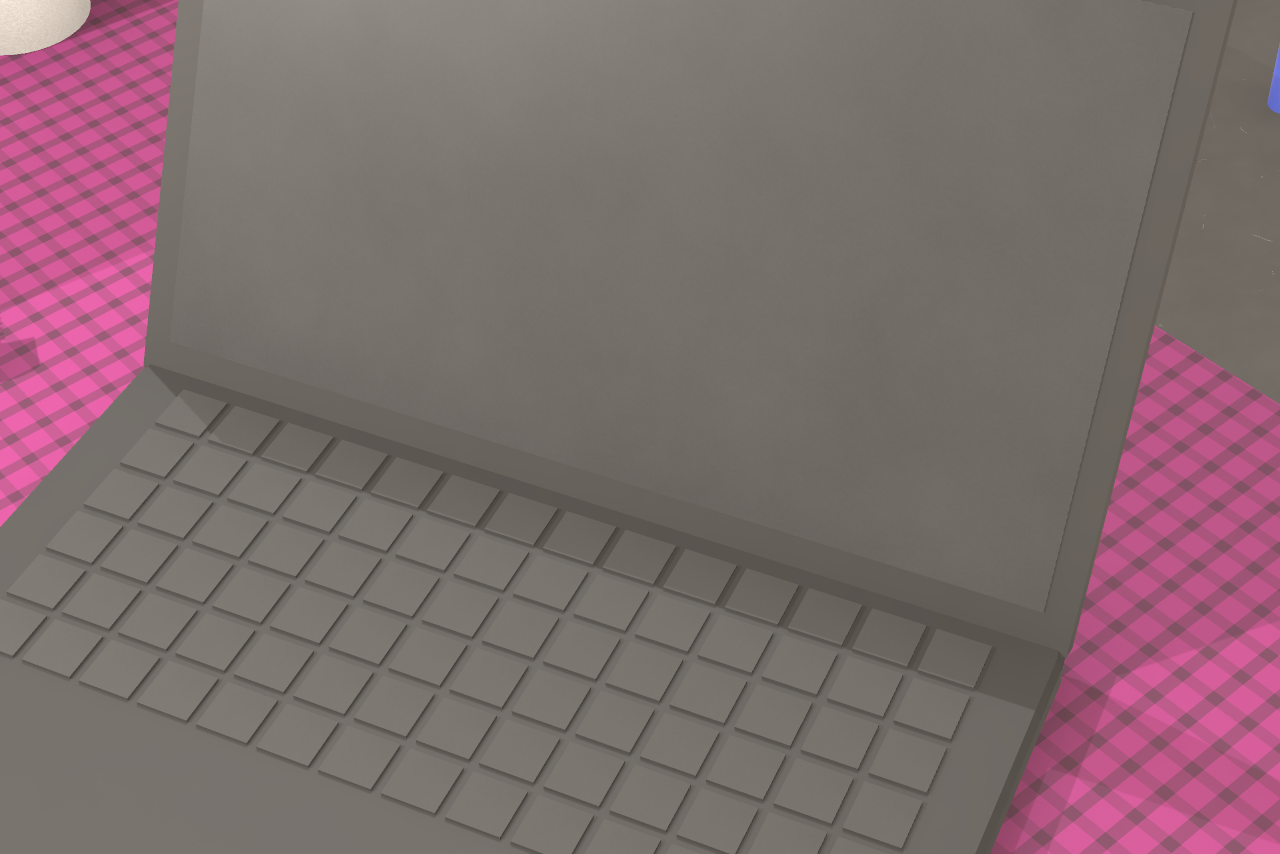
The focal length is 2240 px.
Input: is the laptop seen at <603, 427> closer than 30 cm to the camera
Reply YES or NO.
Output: NO
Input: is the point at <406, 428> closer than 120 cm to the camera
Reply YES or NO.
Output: YES
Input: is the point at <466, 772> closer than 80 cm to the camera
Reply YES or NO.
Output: YES
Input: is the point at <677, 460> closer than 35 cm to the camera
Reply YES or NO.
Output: NO
